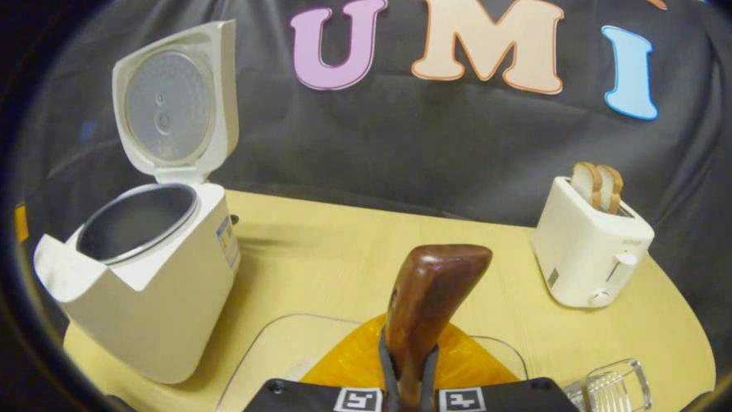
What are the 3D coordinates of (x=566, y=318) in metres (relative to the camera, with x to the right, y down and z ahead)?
(0.286, 0.190, 0.267)

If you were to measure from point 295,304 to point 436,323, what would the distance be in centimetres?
29.1

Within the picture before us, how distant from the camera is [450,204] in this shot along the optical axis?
2.079 feet

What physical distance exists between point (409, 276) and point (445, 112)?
55.7cm

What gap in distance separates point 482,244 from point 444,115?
0.336 m

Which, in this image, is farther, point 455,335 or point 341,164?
point 341,164

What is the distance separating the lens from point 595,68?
0.368 meters

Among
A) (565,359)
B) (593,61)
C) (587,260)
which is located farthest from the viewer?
(593,61)

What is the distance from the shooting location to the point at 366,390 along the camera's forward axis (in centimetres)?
6.3

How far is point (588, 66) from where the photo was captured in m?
0.374

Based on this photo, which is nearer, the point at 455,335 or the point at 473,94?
the point at 455,335

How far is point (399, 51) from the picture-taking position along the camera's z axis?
20.02 inches

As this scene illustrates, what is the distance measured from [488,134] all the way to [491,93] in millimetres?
109

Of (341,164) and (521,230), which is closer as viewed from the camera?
(521,230)

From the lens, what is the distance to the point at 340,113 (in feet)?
2.007

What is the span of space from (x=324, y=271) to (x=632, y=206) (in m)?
0.798

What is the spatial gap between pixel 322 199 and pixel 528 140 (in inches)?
21.96

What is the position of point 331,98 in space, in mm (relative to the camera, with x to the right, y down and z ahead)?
(-93, -299, 599)

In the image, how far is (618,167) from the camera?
1.415 feet

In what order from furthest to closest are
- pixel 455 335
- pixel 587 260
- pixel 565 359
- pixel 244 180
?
pixel 244 180, pixel 587 260, pixel 565 359, pixel 455 335

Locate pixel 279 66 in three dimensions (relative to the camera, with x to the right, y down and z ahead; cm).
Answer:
(-24.8, -41.7, 58.6)

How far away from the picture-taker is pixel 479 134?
1.769ft

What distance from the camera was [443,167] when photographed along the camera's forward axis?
599 mm
